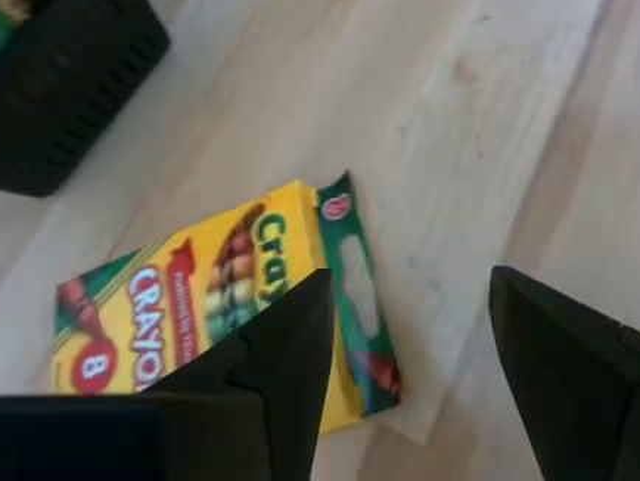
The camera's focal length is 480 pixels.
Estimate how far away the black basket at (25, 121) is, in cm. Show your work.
Actual span ≈ 4.9 cm
Edge pixels: (0, 53), (90, 143)
Span in pixels = √((90 - 0)² + (143 - 53)²) = 127 px
Depth = focal length · actual span / span in pixels = 480 · 4.9 / 127 = 18.5 cm
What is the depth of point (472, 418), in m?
0.117
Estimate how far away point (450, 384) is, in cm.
12.2
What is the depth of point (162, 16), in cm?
22.6
